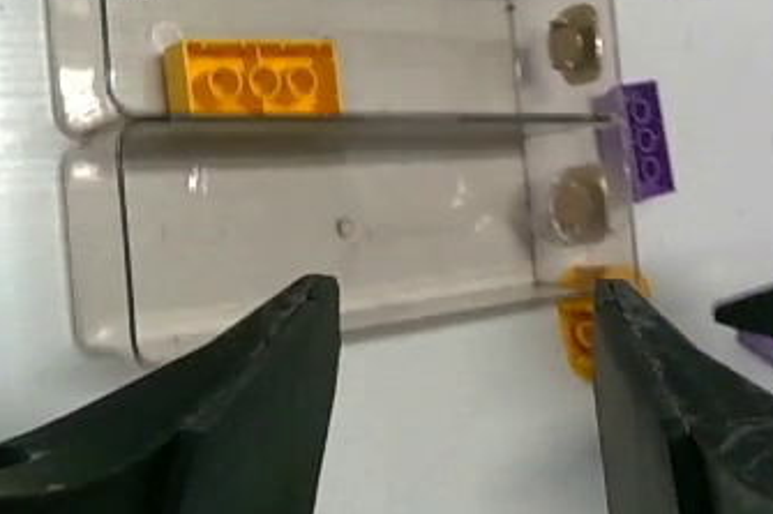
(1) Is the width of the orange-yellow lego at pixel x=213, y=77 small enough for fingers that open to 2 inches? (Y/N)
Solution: Y
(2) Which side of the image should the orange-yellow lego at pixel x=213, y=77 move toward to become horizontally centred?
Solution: right
